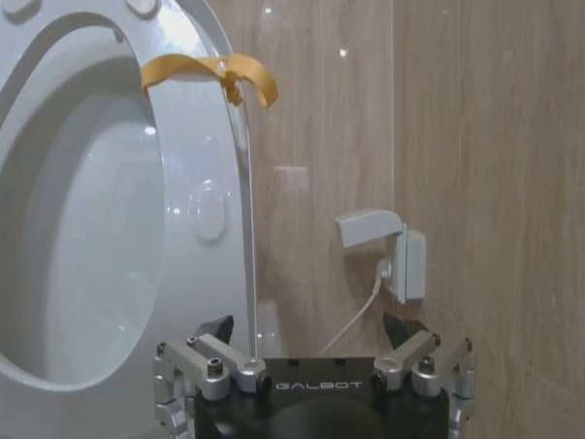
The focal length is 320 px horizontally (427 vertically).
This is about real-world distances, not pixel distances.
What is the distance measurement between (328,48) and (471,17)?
287 mm

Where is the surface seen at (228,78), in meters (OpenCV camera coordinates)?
(-0.067, -0.113, 0.335)

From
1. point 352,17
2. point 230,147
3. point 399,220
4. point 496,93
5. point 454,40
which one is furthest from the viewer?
point 352,17

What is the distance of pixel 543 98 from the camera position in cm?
30.5

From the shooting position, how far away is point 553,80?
0.29m

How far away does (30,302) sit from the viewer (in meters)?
0.36

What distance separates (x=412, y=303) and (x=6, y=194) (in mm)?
606

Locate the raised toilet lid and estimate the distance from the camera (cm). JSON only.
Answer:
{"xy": [203, 185], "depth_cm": 31.3}

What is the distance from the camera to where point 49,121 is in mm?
377

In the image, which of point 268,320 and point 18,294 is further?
point 268,320

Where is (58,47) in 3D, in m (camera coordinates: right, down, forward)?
(-0.271, -0.150, 0.366)

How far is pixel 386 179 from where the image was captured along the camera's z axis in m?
0.63

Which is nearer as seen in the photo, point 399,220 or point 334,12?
point 399,220

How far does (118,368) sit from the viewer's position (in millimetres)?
300

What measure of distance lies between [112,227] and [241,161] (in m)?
0.19

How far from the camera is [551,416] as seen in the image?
29.8 cm

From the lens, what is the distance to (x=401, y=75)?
64.9cm

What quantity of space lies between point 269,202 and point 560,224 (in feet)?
1.50
